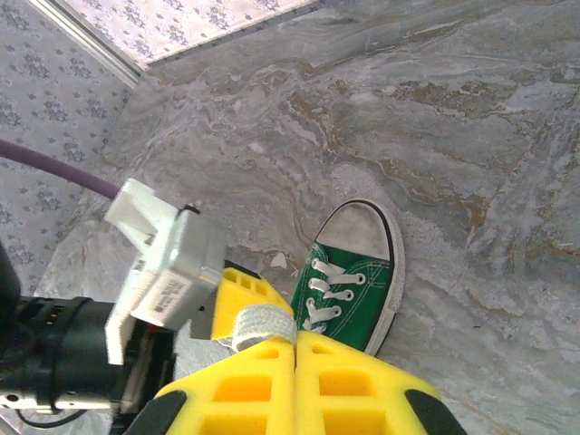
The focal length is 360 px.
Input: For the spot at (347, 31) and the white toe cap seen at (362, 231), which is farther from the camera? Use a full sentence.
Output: Between the white toe cap seen at (362, 231) and the spot at (347, 31), the one that lies farther from the camera is the spot at (347, 31).
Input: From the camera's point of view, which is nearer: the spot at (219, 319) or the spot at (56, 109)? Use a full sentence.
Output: From the camera's viewpoint, the closer of the spot at (219, 319) and the spot at (56, 109) is the spot at (219, 319).
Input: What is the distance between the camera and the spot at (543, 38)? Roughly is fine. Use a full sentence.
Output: The camera sees the spot at (543, 38) at a depth of 34 cm.
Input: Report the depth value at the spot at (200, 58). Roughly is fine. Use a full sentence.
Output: From the viewpoint of this photo, the spot at (200, 58) is 69 cm away.
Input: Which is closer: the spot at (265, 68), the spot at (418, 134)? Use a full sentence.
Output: The spot at (265, 68) and the spot at (418, 134) differ in depth, and the closer of them is the spot at (418, 134).
